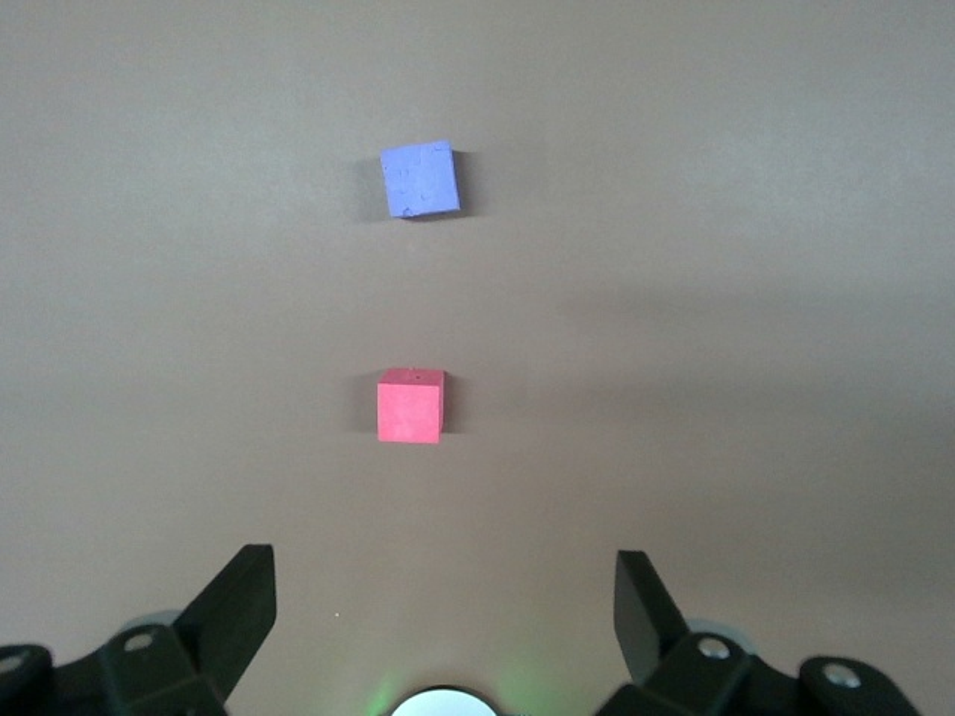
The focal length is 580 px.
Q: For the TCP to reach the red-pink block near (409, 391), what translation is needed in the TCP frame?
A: left 0.060 m, up 0.002 m, forward 0.394 m
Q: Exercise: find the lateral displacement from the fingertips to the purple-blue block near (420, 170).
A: left 0.045 m
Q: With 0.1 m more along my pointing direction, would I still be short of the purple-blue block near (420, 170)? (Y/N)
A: Y
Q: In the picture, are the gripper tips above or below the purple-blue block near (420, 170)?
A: below
